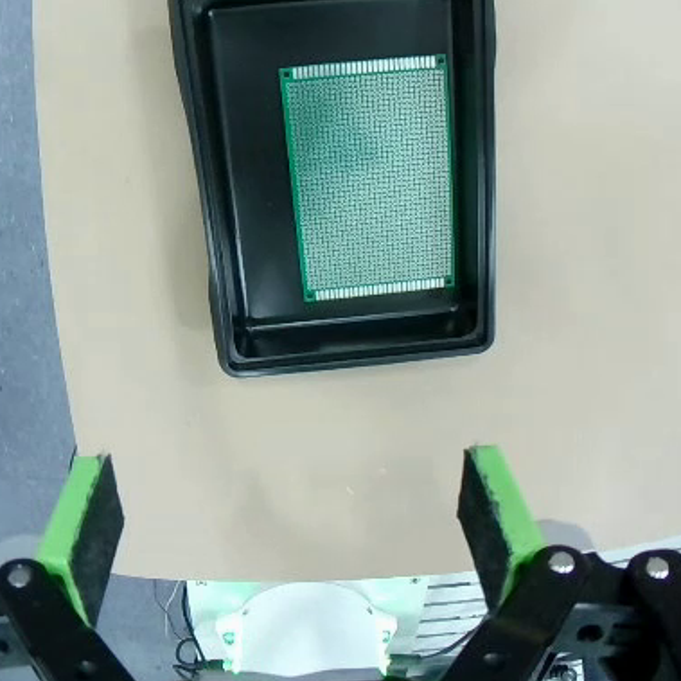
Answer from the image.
A ruler laid along the BCB seen at (371, 178) would read about 4.7 in.
The span of the BCB seen at (371, 178) from edge to edge is 3.1 in.
The picture puts the BCB seen at (371, 178) at a depth of 12.3 in.
